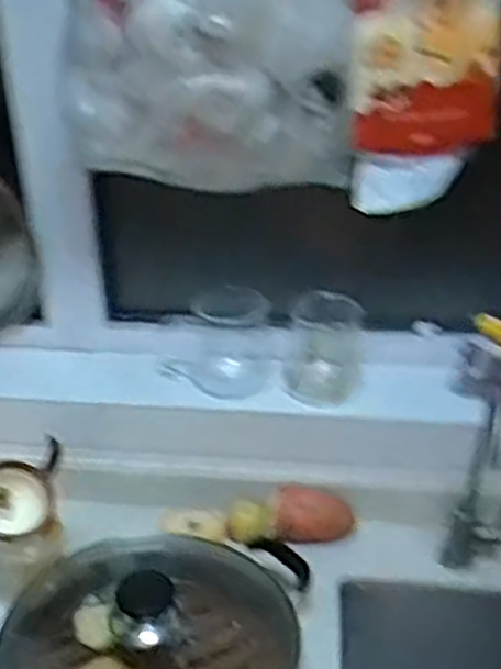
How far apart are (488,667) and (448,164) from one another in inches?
21.88

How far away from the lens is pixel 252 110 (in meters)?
0.779

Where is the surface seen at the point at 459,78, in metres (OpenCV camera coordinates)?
(0.191, -0.230, 0.833)

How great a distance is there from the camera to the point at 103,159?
836mm

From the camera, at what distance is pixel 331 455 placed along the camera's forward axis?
95.6 cm

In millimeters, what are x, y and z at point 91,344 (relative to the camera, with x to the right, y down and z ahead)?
(-189, 14, 1007)

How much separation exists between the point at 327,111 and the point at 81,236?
31.3 centimetres

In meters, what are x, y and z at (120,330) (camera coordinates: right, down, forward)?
(-0.157, -0.003, 1.025)

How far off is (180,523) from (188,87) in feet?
1.410

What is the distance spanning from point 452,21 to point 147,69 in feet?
0.899

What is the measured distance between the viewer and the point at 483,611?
0.899 metres

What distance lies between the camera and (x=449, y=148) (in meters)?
0.853

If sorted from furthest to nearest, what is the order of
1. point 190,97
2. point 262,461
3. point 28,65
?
point 262,461 → point 28,65 → point 190,97

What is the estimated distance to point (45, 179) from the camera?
2.987 feet

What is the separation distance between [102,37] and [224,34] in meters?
0.112

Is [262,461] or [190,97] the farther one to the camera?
[262,461]

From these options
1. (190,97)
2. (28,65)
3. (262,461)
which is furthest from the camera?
(262,461)

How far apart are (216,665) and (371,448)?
0.996ft

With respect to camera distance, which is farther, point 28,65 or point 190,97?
point 28,65

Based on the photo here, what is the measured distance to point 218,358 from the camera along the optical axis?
3.271 ft

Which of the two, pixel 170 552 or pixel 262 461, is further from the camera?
pixel 262 461

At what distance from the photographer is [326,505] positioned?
3.038 ft

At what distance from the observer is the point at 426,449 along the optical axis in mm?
935
